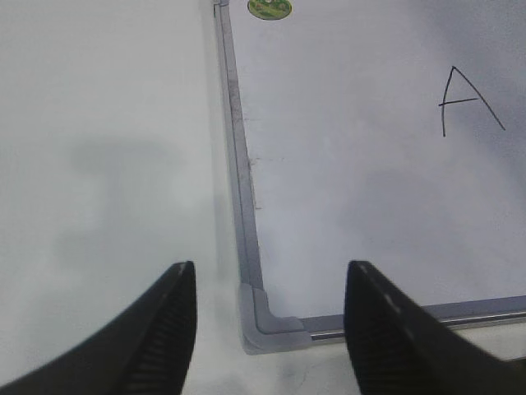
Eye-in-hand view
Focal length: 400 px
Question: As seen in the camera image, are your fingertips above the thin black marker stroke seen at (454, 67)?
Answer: No.

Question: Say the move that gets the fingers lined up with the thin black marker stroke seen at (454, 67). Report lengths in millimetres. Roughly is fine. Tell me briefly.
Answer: 201 millimetres to the right and 32 millimetres up, roughly.

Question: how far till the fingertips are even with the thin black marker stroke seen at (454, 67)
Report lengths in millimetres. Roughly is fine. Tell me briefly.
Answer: 355 millimetres.

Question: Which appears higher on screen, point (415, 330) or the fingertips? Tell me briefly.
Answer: In the image, the fingertips appear higher than point (415, 330).

